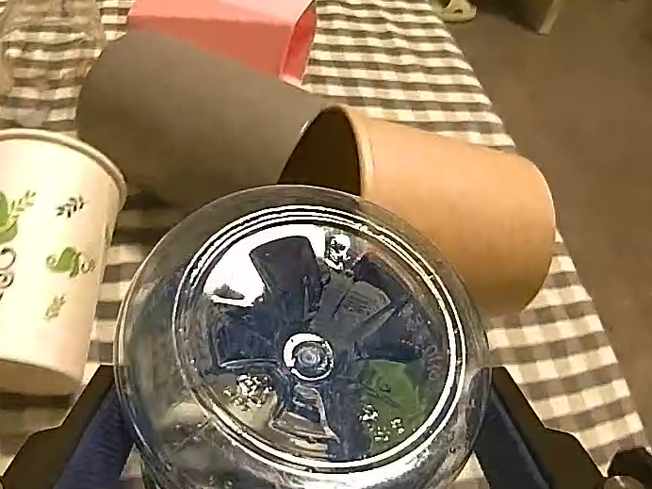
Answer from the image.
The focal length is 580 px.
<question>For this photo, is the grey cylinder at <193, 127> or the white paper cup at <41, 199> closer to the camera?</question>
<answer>Comparing the grey cylinder at <193, 127> with the white paper cup at <41, 199>, the nearer to the camera is the white paper cup.</answer>
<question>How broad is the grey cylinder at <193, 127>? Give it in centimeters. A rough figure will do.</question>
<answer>A grasp on the grey cylinder at <193, 127> requires a jaw opening of about 6 centimeters.</answer>
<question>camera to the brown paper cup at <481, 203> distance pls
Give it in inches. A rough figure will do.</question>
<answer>The brown paper cup at <481, 203> lies at roughly 8 inches from the camera.</answer>
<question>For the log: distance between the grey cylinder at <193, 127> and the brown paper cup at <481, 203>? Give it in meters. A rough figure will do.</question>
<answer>Taking depth into account, the grey cylinder at <193, 127> and the brown paper cup at <481, 203> are 0.11 meters apart.</answer>
